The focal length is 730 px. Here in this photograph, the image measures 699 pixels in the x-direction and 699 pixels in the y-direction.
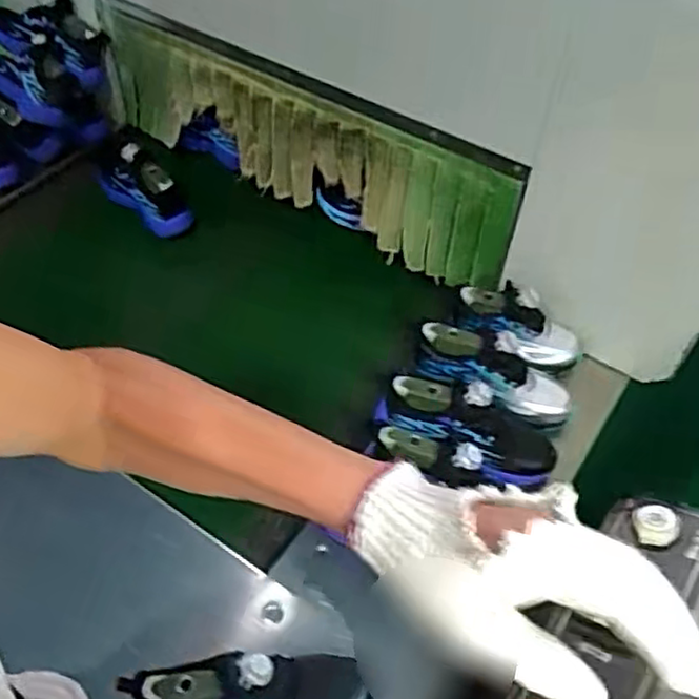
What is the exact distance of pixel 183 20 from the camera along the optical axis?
1.105 m

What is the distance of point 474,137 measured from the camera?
3.051ft

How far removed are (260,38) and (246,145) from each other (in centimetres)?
19.2

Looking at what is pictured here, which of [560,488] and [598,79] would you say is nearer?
[560,488]

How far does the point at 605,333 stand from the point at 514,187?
23.3cm

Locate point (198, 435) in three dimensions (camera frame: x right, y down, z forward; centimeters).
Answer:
(-9.1, 5.2, 43.7)

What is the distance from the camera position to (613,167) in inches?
33.57

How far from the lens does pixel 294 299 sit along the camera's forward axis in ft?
3.906

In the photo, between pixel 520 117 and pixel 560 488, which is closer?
pixel 560 488

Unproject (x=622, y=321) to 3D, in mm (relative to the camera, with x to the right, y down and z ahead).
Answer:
(359, -37, 956)

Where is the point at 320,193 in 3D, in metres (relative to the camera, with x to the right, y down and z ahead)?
(-0.049, -0.258, 1.202)

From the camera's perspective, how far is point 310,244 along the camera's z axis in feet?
3.929

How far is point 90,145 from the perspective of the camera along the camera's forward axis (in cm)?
121.6

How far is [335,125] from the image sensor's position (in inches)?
41.88

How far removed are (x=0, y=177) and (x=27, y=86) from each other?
15.8 cm

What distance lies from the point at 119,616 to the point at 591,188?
2.397ft

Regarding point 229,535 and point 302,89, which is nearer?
point 229,535

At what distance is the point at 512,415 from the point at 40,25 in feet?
3.298

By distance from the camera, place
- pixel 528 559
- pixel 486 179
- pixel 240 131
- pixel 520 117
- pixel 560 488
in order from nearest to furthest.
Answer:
pixel 528 559 → pixel 560 488 → pixel 520 117 → pixel 486 179 → pixel 240 131

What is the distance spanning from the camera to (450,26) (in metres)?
0.851

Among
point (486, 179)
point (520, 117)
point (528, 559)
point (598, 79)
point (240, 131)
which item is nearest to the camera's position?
point (528, 559)

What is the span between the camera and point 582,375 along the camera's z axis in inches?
40.55

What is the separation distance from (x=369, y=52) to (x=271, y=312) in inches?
17.54
